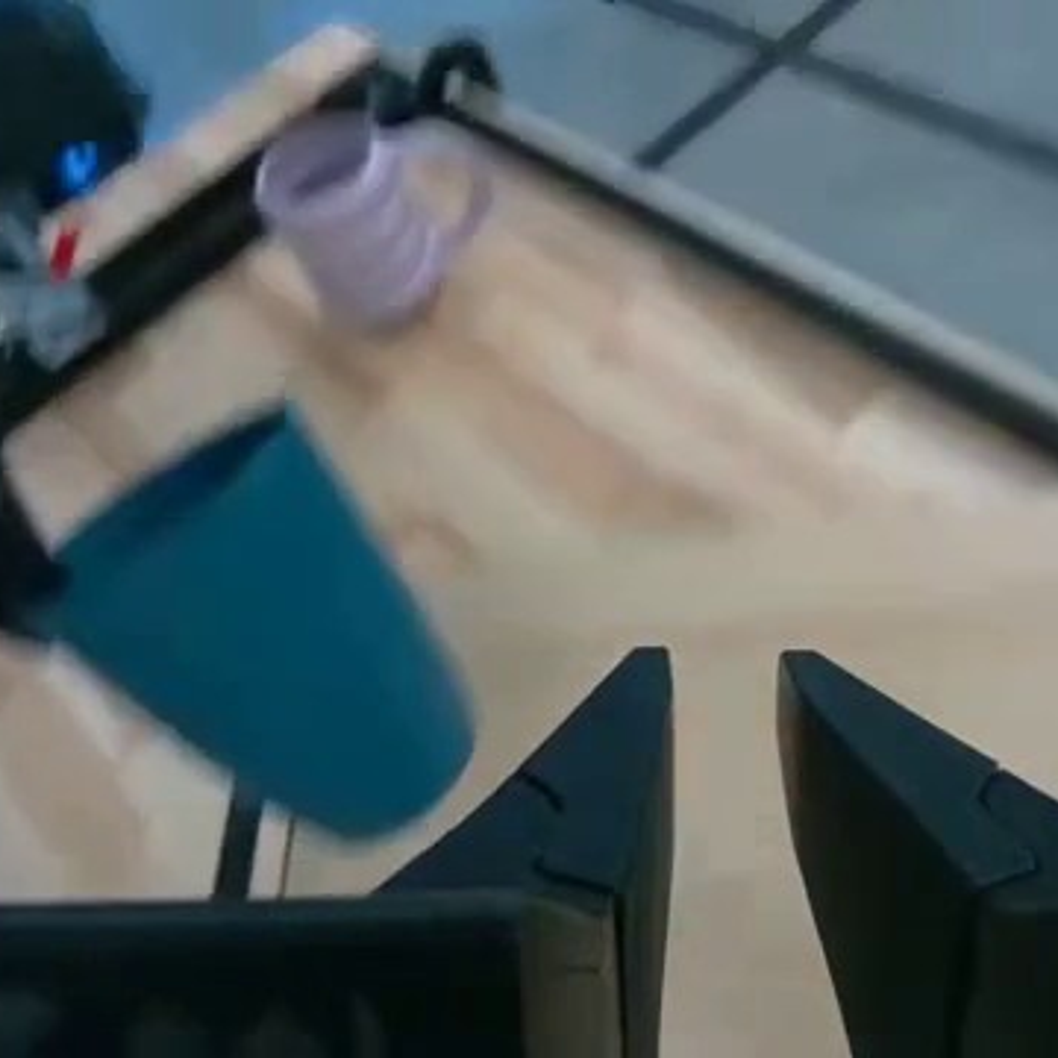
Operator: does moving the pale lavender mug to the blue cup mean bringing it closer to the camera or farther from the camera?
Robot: closer
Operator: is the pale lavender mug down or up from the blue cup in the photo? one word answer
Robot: up
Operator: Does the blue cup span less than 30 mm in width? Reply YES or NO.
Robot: NO.
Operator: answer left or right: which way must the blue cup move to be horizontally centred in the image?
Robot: right
